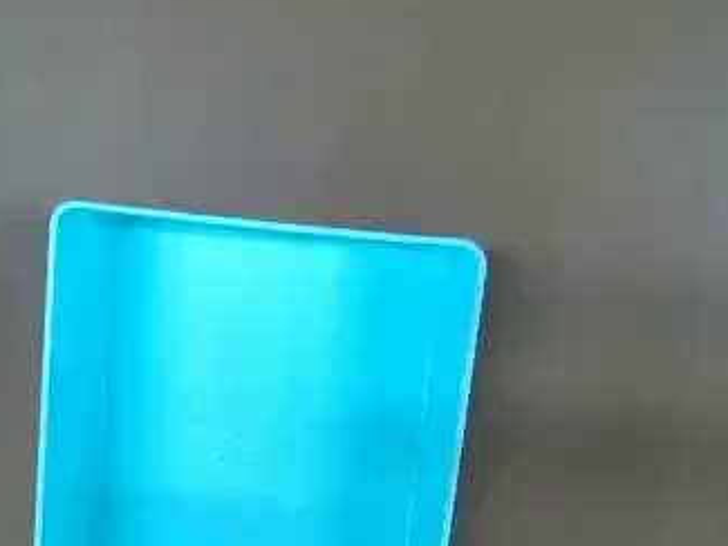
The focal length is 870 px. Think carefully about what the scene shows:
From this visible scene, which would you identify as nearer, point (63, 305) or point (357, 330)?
point (63, 305)

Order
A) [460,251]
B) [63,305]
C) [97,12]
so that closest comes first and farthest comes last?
[63,305] < [460,251] < [97,12]

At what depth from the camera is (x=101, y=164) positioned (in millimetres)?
569

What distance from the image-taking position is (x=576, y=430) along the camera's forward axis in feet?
1.95

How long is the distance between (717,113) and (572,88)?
9.6 centimetres

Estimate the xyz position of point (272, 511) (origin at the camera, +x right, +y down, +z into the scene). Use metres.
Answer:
(-0.064, 0.166, 0.590)

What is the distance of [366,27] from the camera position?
22.47 inches

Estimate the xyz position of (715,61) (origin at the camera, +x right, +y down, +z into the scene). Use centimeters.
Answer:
(22.5, -13.4, 58.2)

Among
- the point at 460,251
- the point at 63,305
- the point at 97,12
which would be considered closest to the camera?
the point at 63,305

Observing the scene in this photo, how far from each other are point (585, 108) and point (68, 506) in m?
0.41

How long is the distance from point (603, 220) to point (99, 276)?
329mm

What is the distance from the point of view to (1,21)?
56.0 cm

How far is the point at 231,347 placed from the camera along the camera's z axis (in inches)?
22.89

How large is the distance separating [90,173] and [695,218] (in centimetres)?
39.9

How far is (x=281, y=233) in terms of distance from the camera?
57.9cm

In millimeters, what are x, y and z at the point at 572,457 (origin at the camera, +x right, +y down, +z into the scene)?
(143, 128, 597)

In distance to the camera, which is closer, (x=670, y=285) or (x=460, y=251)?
(x=460, y=251)

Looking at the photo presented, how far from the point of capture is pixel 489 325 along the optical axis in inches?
23.13

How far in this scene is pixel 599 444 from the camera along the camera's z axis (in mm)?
597

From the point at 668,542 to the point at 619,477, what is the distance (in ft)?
0.20

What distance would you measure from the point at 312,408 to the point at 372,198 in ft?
0.48

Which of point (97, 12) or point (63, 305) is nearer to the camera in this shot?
point (63, 305)

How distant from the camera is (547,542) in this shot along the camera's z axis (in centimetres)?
60.0
